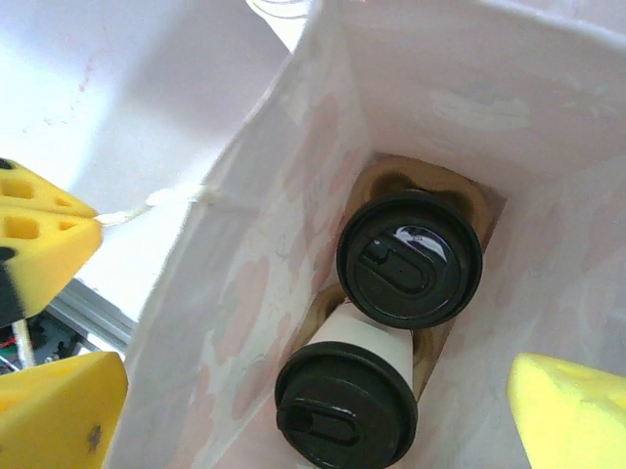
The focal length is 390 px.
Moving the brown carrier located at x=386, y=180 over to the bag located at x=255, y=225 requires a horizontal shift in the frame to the left.
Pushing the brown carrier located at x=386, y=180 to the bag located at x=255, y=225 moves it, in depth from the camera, closer
